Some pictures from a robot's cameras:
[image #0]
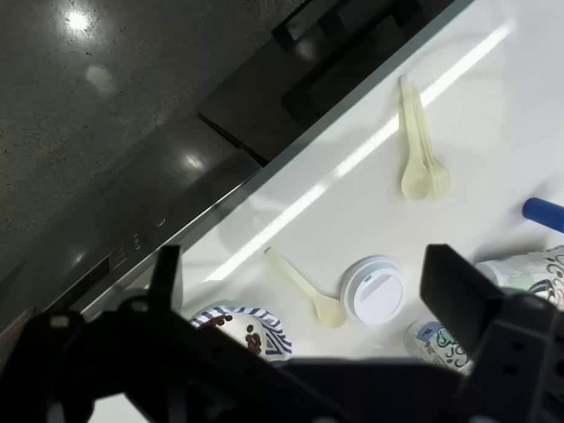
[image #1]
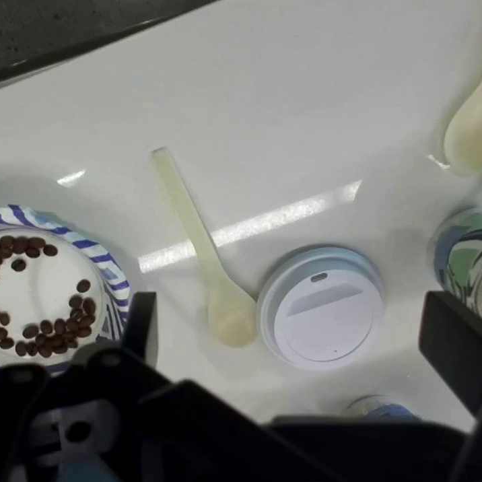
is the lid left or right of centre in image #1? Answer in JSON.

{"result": "right"}

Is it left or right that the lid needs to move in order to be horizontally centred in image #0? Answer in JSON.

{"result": "left"}

